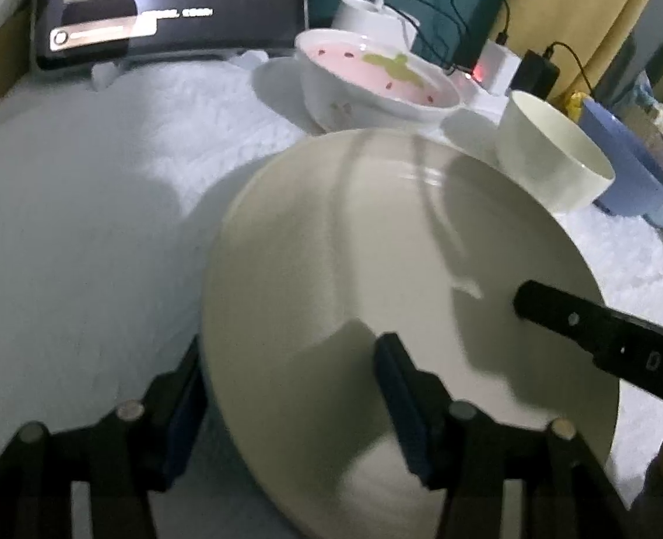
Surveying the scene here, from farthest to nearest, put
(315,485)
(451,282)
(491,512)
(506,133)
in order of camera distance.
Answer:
(506,133)
(451,282)
(315,485)
(491,512)

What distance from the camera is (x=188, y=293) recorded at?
13.9cm

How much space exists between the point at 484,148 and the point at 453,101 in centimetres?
10.5

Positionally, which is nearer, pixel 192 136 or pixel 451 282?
pixel 451 282

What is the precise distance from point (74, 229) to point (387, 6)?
1.126 feet

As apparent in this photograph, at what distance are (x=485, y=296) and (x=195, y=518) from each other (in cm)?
15.6

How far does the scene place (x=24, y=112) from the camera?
0.166m

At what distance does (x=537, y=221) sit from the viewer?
0.178 metres

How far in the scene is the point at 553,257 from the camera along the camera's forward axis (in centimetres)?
17.2

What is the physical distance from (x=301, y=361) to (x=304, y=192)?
0.229 ft

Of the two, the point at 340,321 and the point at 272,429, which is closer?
the point at 272,429

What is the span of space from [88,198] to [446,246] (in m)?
0.182

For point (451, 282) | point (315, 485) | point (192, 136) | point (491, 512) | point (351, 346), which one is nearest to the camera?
point (491, 512)

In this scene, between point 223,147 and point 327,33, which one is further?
point 327,33

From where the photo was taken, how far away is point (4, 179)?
134 millimetres

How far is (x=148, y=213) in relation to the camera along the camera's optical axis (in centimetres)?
15.5

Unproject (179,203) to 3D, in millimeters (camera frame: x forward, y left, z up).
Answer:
(164, 75, 32)

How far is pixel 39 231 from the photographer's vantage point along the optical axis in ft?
0.421

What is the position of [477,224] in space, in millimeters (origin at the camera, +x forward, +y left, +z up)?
(181, -79, 23)

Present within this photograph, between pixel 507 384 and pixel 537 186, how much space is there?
0.172 m

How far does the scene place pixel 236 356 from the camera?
0.100 metres

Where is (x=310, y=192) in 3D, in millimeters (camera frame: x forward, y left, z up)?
(150, 9, 32)

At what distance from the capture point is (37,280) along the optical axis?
0.381ft
